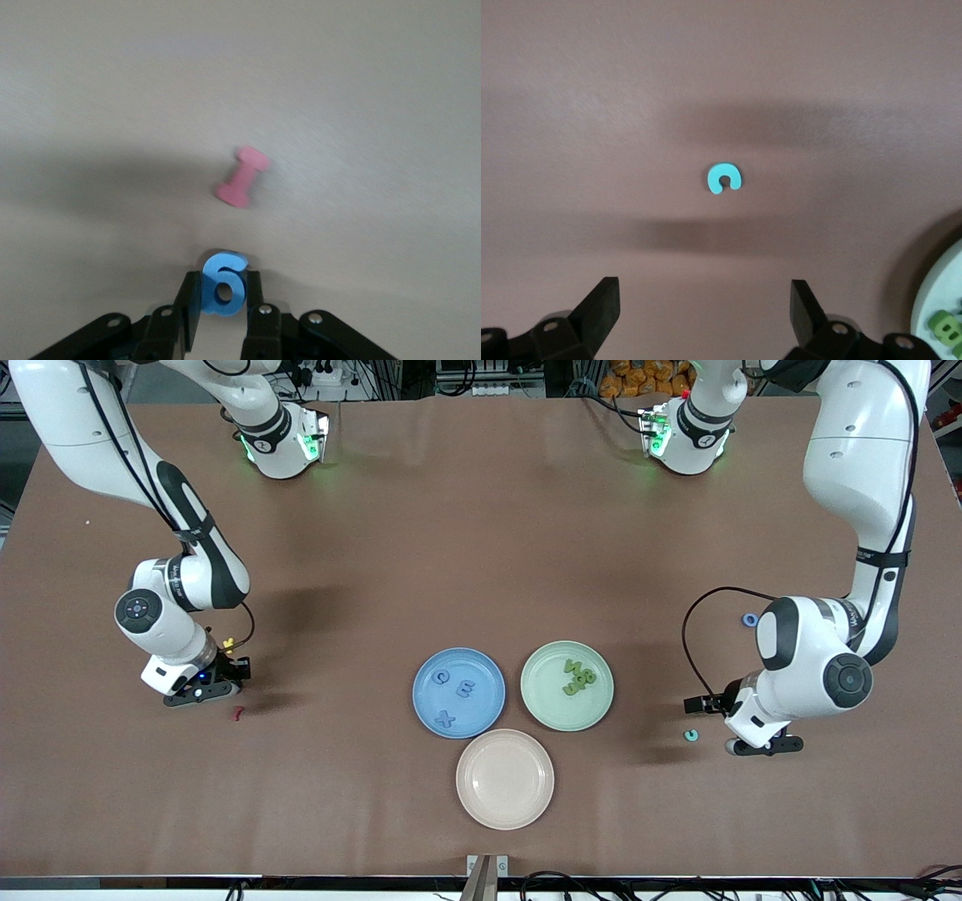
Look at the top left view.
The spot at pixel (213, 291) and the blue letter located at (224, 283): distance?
1.2 cm.

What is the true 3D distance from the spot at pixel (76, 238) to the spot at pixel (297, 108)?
14.0 cm.

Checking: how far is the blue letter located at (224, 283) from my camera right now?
16.4 cm.

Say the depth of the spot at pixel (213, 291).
15.3 cm.

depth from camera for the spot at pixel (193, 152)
15.9 cm.

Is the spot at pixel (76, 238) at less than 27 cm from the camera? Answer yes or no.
Yes.

